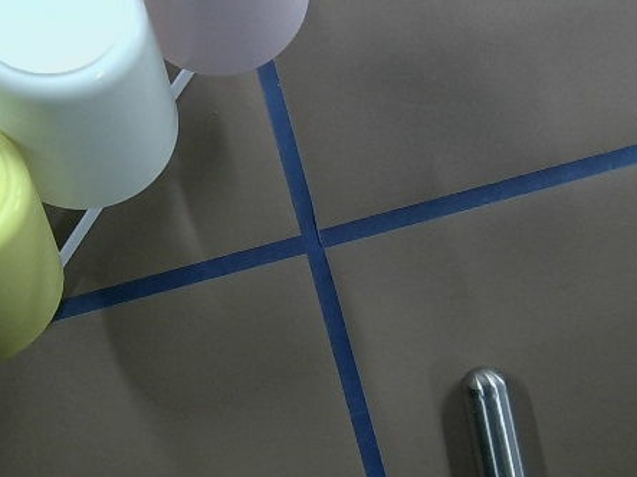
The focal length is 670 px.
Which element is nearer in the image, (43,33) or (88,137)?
(43,33)

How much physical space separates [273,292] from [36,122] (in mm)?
165

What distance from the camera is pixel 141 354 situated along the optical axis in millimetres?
345

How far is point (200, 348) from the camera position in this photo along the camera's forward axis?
0.345 meters

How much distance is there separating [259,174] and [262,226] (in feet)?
0.088

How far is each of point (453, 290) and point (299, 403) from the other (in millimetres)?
99

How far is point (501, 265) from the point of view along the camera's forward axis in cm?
34.7

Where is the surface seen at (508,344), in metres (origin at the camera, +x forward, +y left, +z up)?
(0.345, -0.098, -0.055)

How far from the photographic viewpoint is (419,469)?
0.343 meters

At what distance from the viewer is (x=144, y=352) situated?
0.345 meters

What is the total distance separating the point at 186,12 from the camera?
22.9 cm

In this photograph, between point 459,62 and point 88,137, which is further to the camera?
point 459,62

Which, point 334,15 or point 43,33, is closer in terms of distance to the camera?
point 43,33

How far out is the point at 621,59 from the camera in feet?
1.151

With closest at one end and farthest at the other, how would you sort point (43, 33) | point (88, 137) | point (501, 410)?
1. point (43, 33)
2. point (88, 137)
3. point (501, 410)

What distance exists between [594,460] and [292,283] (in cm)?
18.1

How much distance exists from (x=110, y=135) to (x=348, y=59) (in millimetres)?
165

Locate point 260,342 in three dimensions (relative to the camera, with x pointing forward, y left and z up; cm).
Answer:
(34.5, 3.0, -5.4)

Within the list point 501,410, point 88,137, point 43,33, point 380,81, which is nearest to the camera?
point 43,33

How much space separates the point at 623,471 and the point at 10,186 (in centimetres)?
31.8

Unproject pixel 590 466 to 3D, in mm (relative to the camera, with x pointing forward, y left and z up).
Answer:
(343, -141, -118)

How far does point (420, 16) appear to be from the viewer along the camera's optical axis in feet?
1.154

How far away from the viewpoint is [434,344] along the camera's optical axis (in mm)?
345
